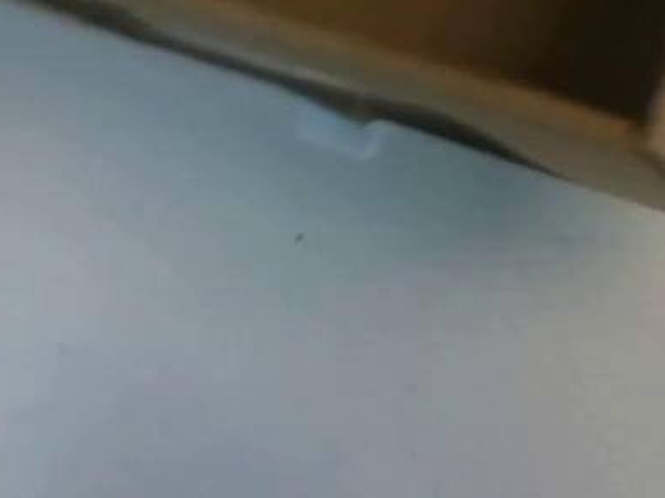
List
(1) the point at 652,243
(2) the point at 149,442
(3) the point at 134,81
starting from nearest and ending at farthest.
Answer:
(1) the point at 652,243, (2) the point at 149,442, (3) the point at 134,81

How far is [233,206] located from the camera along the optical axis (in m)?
0.486

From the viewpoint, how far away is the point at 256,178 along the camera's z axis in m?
0.487

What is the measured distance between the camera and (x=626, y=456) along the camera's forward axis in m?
0.367

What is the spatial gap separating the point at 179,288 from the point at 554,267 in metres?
0.177

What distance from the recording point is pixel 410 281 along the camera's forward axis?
1.413 ft

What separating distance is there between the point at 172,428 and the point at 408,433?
11.1cm

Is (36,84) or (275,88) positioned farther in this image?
(36,84)

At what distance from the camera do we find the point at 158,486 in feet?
1.477

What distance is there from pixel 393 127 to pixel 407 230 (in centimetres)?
5.2

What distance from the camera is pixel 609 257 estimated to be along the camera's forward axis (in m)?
0.396

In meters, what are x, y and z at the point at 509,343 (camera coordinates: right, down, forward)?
(0.069, 0.037, 0.402)

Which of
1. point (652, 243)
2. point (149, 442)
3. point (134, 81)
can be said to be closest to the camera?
point (652, 243)

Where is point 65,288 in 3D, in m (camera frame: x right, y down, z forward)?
(-0.128, 0.019, 0.513)

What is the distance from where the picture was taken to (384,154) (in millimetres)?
459

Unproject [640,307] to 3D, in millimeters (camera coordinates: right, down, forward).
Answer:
(115, 22, 383)

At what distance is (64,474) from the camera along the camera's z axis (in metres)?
0.474

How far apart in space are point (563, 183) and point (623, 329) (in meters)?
0.067

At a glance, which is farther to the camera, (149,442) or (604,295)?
(149,442)

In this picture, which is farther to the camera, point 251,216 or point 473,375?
point 251,216

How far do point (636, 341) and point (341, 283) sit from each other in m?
0.129

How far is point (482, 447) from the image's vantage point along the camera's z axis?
0.392m

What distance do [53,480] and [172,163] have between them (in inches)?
6.14
